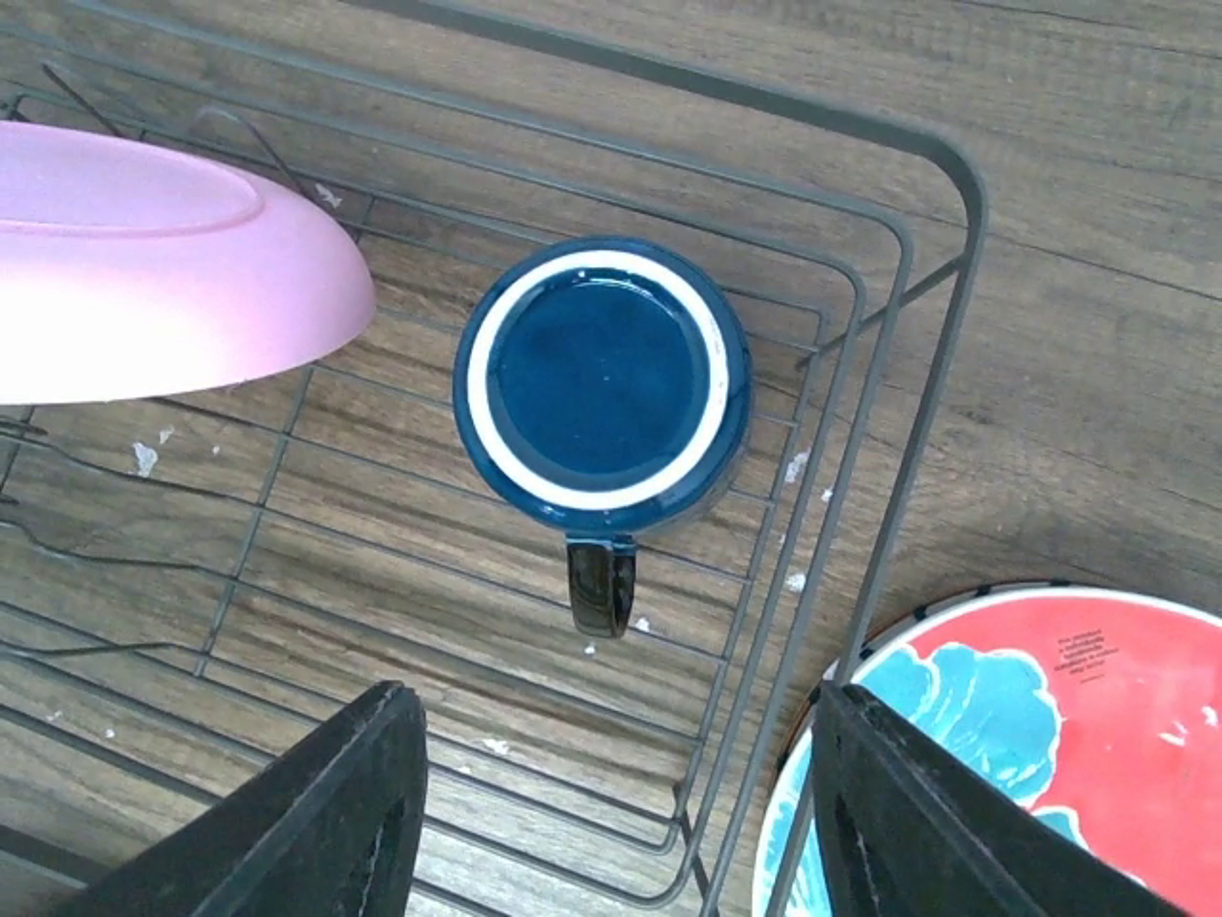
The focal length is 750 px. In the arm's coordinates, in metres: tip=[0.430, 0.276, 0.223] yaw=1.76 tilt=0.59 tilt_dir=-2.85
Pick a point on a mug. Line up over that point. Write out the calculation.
Mug: pixel (604, 362)
Spot straight below the gripper: (653, 623)
Gap right in the image ≈ -0.011 m
Gap up in the image ≈ 0.075 m
Image right, in the arm's axes = (cos(yaw), sin(yaw)) = (cos(1.76), sin(1.76)) = (-0.188, 0.982)
Image up, in the arm's axes = (-sin(yaw), cos(yaw)) = (-0.982, -0.188)
Move = gap right × image right + gap up × image up = -0.011 × (-0.188, 0.982) + 0.075 × (-0.982, -0.188) = (-0.072, -0.025) m
Goal = tip + move = (0.430, 0.276) + (-0.072, -0.025) = (0.358, 0.251) m
Distance to move = √((-0.072)² + (-0.025)²) = 0.076 m
Lined up to begin with (within 0.02 m)? 0.076 ≥ 0.02, so no
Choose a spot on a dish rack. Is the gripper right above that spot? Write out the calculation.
Dish rack: pixel (646, 826)
Spot straight below the gripper: (653, 623)
Gap right in the image ≈ -0.004 m
Gap up in the image ≈ -0.078 m
Image right, in the arm's axes = (cos(yaw), sin(yaw)) = (cos(1.76), sin(1.76)) = (-0.188, 0.982)
Image up, in the arm's axes = (-sin(yaw), cos(yaw)) = (-0.982, -0.188)
Move = gap right × image right + gap up × image up = -0.004 × (-0.188, 0.982) + (-0.078) × (-0.982, -0.188) = (0.077, 0.011) m
Goal = tip + move = (0.430, 0.276) + (0.077, 0.011) = (0.507, 0.287) m
Distance to move = √(0.077² + 0.011²) = 0.078 m
Lined up (within 0.02 m)? 0.078 ≥ 0.02, so no
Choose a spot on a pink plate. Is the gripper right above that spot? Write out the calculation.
Pink plate: pixel (163, 272)
Spot straight below the gripper: (653, 623)
Gap right in the image ≈ -0.120 m
Gap up in the image ≈ 0.094 m
Image right, in the arm's axes = (cos(yaw), sin(yaw)) = (cos(1.76), sin(1.76)) = (-0.188, 0.982)
Image up, in the arm's axes = (-sin(yaw), cos(yaw)) = (-0.982, -0.188)
Move = gap right × image right + gap up × image up = -0.120 × (-0.188, 0.982) + 0.094 × (-0.982, -0.188) = (-0.070, -0.136) m
Goal = tip + move = (0.430, 0.276) + (-0.070, -0.136) = (0.360, 0.140) m
Distance to move = √((-0.070)² + (-0.136)²) = 0.153 m
Lined up (within 0.02 m)? 0.153 ≥ 0.02, so no
